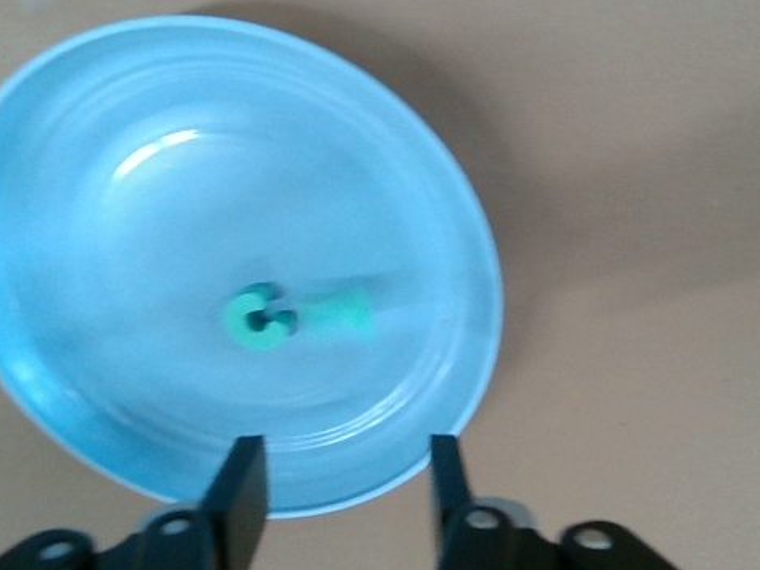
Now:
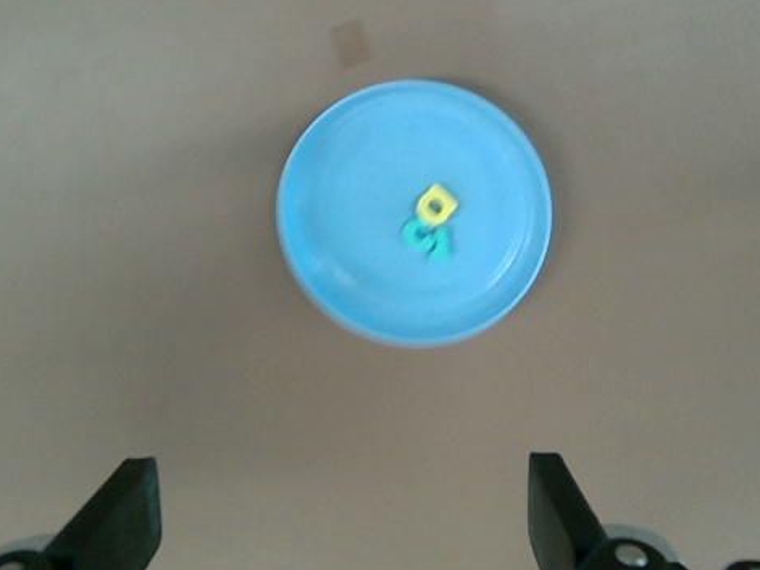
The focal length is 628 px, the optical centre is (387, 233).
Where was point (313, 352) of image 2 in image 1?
[135, 521]
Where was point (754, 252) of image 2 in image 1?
out of view
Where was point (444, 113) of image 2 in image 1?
[237, 85]
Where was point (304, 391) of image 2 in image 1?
out of view
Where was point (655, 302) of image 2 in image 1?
[724, 388]
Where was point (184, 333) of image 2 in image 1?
out of view
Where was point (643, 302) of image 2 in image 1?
[699, 391]
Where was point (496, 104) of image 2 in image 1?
[348, 47]
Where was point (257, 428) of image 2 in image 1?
out of view
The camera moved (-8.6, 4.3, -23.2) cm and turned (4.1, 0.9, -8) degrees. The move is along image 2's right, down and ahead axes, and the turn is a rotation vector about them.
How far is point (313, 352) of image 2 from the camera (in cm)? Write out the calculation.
Same point in image 1: (135, 521)
Lens distortion: small
Without the rotation = (135, 521) rotated by (-4.1, -0.9, 8) degrees = (72, 539)
Shift in x = 72 - 313 = -241 px
Pixels from centre = 72 - 387 = -315 px
Depth = (focal length * move right - pixels from centre * move ahead) / shift = (628 * (-8.6) - (-315) * (-23.2)) / (-241) = (-5400.8 - 7308) / (-241) = -12708.8 / (-241) = 52.7 cm
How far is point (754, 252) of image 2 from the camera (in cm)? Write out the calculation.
Same point in image 1: out of view, so can't triangulate
Estimated depth ~ 45.2 cm
